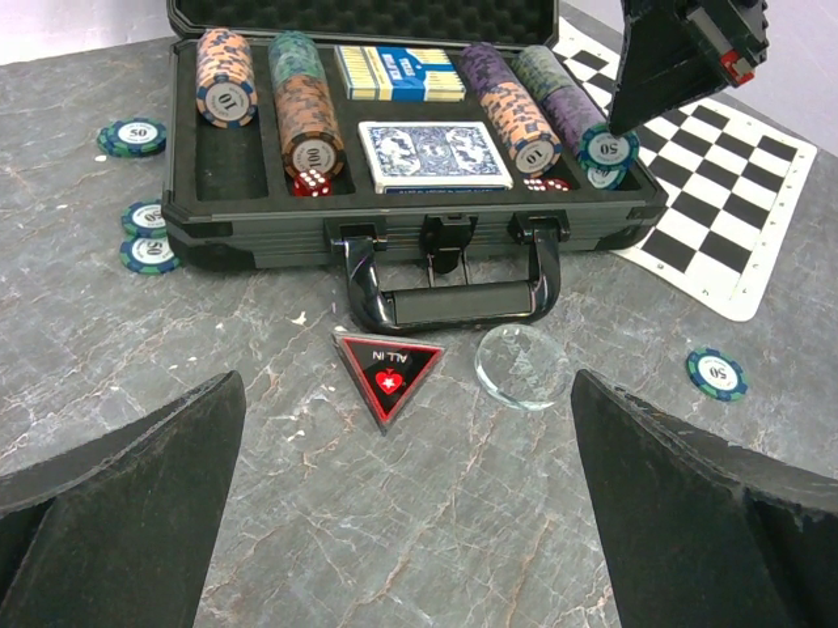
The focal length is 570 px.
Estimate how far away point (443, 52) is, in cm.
46.0
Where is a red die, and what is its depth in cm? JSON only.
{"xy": [312, 186], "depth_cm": 34.7}
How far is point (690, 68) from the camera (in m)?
0.316
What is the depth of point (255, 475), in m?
0.276
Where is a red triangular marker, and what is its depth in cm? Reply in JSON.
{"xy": [389, 363], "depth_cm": 32.3}
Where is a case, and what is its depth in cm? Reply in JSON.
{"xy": [242, 228], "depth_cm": 31.7}
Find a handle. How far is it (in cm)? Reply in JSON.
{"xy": [397, 313], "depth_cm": 33.0}
